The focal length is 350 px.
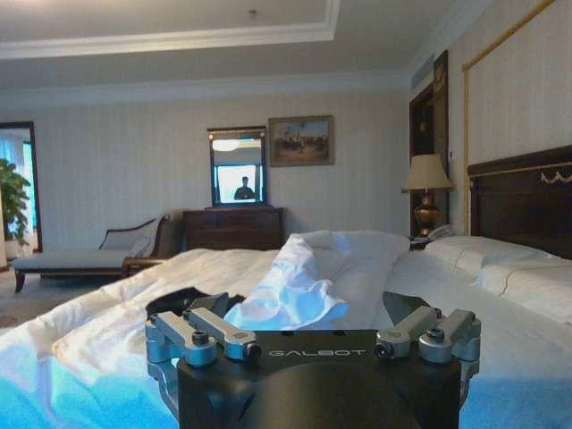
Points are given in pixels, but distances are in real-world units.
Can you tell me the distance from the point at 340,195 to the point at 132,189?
2.656 metres

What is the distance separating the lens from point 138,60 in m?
3.669

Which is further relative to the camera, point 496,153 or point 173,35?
point 173,35

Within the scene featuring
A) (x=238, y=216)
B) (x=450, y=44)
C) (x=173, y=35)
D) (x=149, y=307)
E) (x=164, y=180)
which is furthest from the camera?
(x=164, y=180)

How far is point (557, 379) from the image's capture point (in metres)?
0.793

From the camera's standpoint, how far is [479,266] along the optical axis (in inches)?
68.25

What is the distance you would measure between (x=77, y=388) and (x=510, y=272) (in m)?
1.500

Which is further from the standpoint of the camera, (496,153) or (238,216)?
(238,216)

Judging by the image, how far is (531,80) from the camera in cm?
196.3

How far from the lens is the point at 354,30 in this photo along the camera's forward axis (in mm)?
3210

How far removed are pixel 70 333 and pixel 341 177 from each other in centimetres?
367.0

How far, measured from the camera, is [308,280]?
0.858 m

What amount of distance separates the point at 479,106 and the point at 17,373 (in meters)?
2.931

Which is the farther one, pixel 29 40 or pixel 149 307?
pixel 29 40

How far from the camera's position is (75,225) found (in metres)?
4.595

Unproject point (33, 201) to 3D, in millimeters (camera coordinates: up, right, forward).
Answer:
(220, -3329, 4619)

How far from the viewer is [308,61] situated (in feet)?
12.656

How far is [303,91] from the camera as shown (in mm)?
4333

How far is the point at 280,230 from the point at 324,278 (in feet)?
9.152

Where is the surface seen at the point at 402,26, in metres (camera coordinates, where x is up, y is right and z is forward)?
(1.726, 1.046, 3.149)

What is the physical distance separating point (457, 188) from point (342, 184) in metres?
1.608

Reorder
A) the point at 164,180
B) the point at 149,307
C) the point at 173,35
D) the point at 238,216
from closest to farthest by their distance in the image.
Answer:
the point at 149,307 → the point at 173,35 → the point at 238,216 → the point at 164,180

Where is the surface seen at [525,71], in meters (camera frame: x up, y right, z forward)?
(0.840, 1.376, 2.007)
